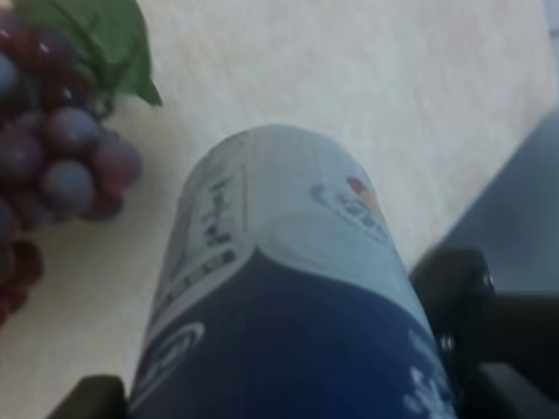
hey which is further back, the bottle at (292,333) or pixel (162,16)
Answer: Pixel (162,16)
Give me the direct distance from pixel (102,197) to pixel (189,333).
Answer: 7.1 inches
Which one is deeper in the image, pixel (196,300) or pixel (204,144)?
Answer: Pixel (204,144)
